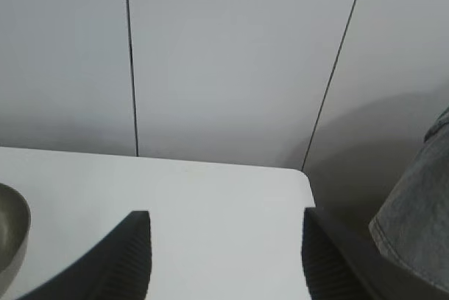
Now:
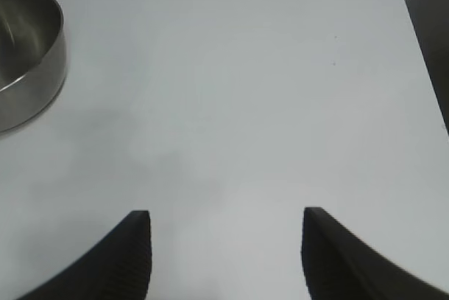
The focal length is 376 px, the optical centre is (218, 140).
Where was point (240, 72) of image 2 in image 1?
[179, 257]
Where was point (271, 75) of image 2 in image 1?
[206, 260]
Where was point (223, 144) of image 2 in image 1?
out of view
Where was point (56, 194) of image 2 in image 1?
out of view
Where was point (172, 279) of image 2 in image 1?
out of view
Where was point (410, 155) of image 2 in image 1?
out of view
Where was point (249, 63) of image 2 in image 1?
[187, 248]
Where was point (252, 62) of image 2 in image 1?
[189, 246]
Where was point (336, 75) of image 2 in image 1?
[258, 260]
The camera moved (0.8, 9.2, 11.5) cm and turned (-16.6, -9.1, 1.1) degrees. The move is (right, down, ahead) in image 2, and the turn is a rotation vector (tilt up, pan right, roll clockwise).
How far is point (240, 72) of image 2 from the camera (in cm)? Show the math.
Same point in image 1: (179, 257)
Lens distortion: small
With the camera's turn undone = (179, 257) rotated by (16.6, 9.1, -1.1) degrees = (241, 144)
Shift in y = 144 - 72 = 72 px
Pixels from centre = 144 - 140 = 4 px
Depth = (focal length * move down - pixels from centre * move ahead) / shift = (376 * 9.2 - 4 * 11.5) / 72 = (3459.2 - 46) / 72 = 3413.2 / 72 = 47.4 cm
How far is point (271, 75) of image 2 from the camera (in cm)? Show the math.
Same point in image 1: (206, 260)
Lens distortion: small
With the camera's turn undone = (206, 260) rotated by (16.6, 9.1, -1.1) degrees = (267, 147)
Shift in y = 147 - 75 = 72 px
Pixels from centre = 147 - 140 = 7 px
Depth = (focal length * move down - pixels from centre * move ahead) / shift = (376 * 9.2 - 7 * 11.5) / 72 = (3459.2 - 80.5) / 72 = 3378.7 / 72 = 46.9 cm
